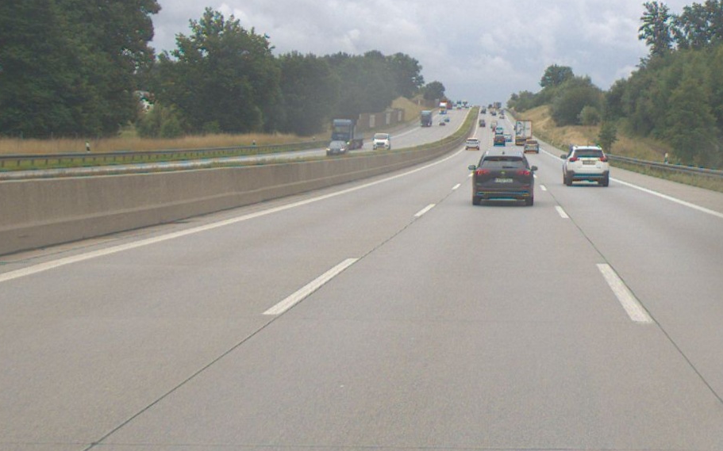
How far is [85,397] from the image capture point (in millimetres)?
8270

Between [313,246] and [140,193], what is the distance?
6.00 metres

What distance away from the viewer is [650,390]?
826cm

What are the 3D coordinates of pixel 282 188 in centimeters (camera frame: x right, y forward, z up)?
(-243, 4047, 112)

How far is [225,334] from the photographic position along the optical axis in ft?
36.0

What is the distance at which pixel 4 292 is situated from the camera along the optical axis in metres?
14.1

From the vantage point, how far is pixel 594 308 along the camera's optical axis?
12.5 meters

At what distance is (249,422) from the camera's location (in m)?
7.54

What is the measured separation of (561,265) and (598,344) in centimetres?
694

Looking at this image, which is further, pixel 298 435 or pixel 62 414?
pixel 62 414

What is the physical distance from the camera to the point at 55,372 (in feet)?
30.4

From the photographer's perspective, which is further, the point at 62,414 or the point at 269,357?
the point at 269,357

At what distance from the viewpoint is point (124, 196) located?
80.4ft

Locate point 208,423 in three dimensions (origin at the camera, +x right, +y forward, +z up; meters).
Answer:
(-0.84, 7.39, -1.05)

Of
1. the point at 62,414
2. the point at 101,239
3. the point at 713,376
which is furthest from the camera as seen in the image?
the point at 101,239

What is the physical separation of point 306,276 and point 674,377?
773cm

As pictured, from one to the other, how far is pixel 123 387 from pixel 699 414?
12.2 ft

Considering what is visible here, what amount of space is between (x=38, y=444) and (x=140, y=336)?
3.82 meters

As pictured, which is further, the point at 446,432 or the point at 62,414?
the point at 62,414

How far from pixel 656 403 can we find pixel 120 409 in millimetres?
3225

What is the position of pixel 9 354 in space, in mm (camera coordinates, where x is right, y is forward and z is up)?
(-2590, 10039, -907)

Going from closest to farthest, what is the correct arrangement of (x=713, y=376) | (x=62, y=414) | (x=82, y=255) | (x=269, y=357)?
(x=62, y=414) < (x=713, y=376) < (x=269, y=357) < (x=82, y=255)

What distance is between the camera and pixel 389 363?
9.43 meters
